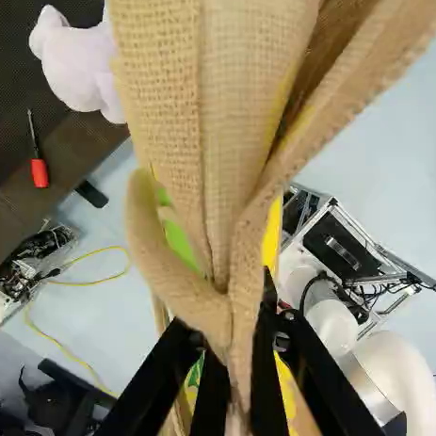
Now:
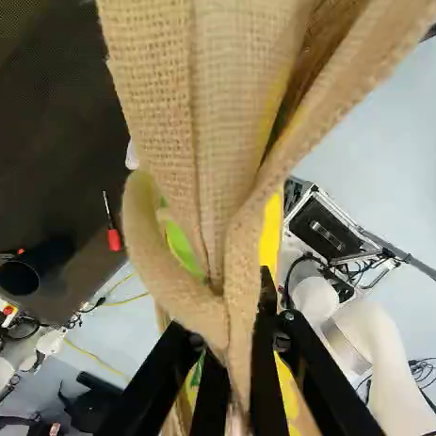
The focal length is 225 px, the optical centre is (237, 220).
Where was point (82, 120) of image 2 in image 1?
[9, 20]
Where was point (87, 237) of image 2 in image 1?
[10, 170]
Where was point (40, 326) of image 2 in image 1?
out of view
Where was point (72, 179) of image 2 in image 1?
out of view
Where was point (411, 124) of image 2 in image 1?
[419, 105]
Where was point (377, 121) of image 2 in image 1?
[380, 98]
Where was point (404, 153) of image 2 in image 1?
[410, 137]
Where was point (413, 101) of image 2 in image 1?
[421, 79]
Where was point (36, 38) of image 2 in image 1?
out of view
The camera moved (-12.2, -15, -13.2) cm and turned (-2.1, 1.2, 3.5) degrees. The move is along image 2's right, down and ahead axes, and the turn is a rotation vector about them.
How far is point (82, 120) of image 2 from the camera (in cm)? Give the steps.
In image 1: (9, 20)
Lens distortion: too large to triangulate
Depth by eye ≈ 53.4 cm
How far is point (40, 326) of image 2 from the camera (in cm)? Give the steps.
In image 1: out of view, so can't triangulate
Depth by eye ≈ 88.1 cm
